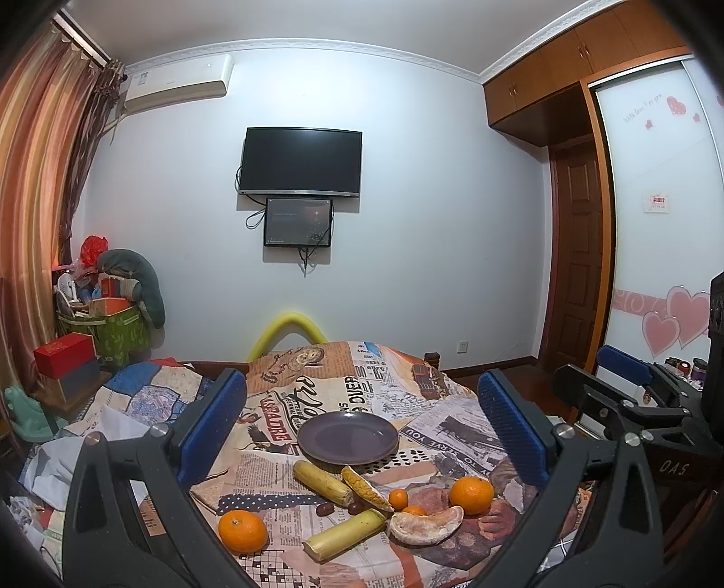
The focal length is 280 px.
**Please report the distance between the lens and the wooden door seen at (578, 262).**
5.6 ft.

**Depth of the yellow foam arch seen at (289, 324) from the viewer?**
5.5 ft.

**Which of the empty purple plate seen at (347, 438) and the newspaper-print cloth seen at (362, 385) is at the front, depth-wise?**
The empty purple plate.

**Give the 3D distance separating the peeled pomelo wedge seen at (426, 526) and the yellow foam arch seen at (289, 324).**
5.0 ft.

**If I'm looking through this camera, how far away is the curved peel seen at (364, 488)?**
1.0 ft.

**What's the distance from my viewpoint to the peeled pomelo wedge seen at (426, 526)?**
0.8 ft.

